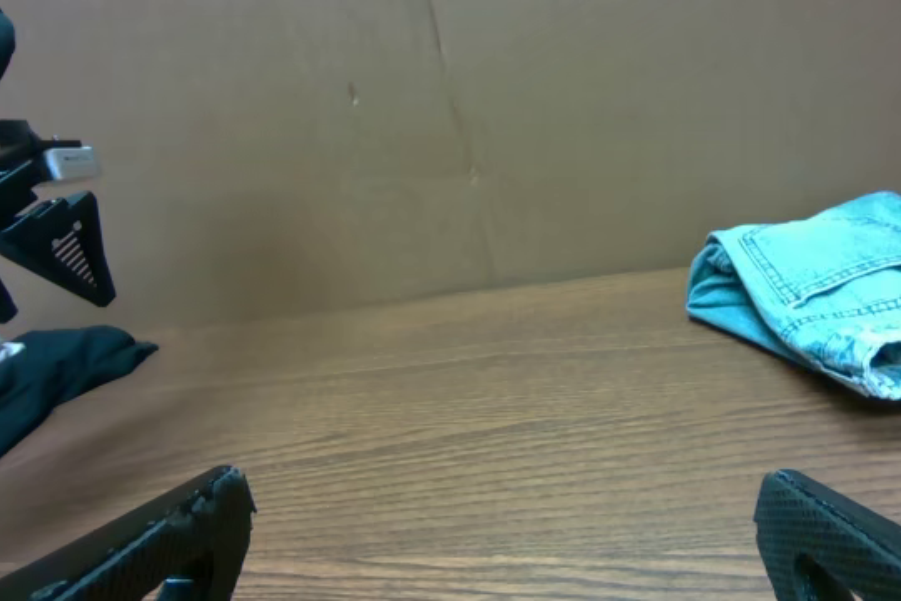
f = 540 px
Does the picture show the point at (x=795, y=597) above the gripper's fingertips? No.
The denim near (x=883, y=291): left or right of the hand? Easy: right.
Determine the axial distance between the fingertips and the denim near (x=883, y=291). Around 10.9in to go.
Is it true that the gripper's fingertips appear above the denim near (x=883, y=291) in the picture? No.
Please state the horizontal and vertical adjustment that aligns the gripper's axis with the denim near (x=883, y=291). Shift 10.5in to the right and 3.2in down.
